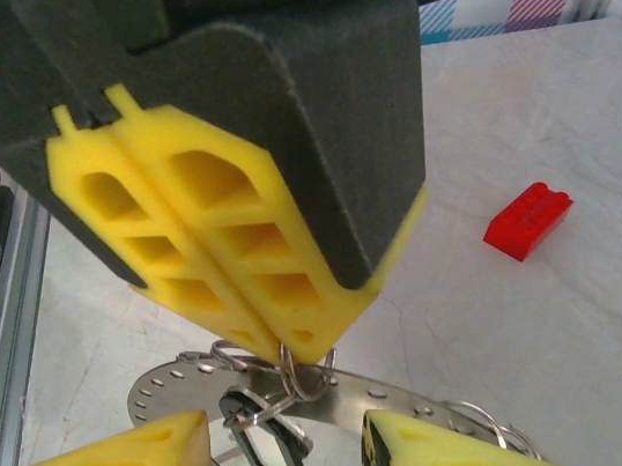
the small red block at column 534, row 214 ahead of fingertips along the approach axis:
9.3 inches
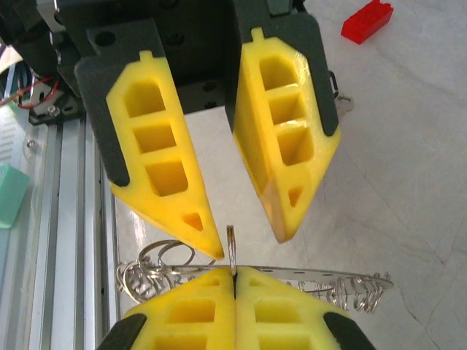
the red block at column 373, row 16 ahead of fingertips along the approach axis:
14.0 inches
